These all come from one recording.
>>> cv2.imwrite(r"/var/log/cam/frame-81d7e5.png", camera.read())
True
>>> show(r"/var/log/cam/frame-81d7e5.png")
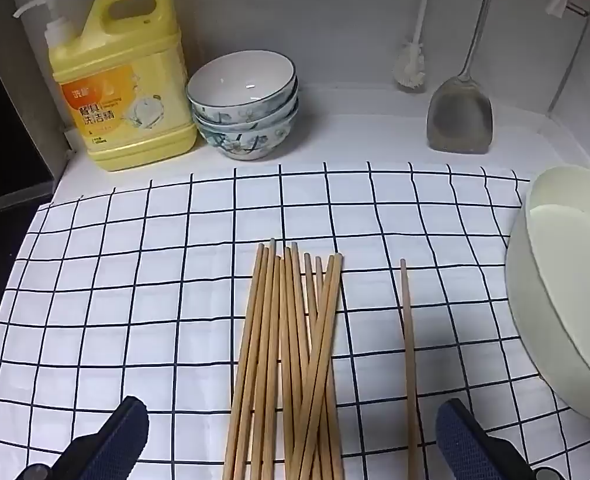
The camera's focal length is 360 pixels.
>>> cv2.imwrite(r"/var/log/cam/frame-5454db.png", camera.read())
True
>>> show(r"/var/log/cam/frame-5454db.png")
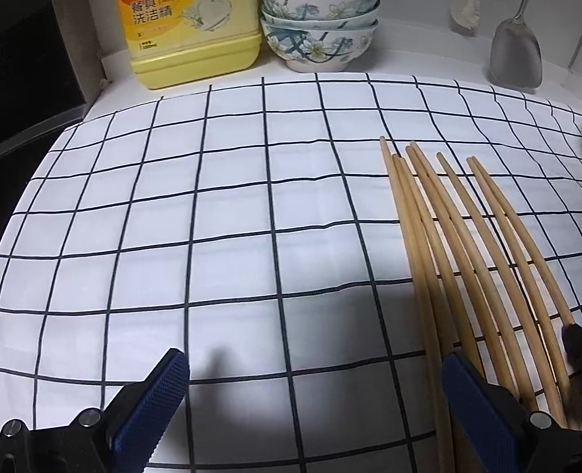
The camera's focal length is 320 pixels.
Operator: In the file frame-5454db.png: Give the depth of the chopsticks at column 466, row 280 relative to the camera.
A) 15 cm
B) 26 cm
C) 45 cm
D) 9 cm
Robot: A) 15 cm
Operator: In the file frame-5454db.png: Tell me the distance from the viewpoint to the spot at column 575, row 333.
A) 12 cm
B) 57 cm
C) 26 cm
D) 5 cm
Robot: A) 12 cm
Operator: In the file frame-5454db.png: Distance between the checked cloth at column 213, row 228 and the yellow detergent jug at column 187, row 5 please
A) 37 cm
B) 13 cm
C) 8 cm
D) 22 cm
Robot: D) 22 cm
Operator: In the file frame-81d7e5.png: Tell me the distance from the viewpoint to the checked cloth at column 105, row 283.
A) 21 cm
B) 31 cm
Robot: B) 31 cm
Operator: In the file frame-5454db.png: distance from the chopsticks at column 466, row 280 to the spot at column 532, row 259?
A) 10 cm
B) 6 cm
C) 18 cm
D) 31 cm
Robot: B) 6 cm
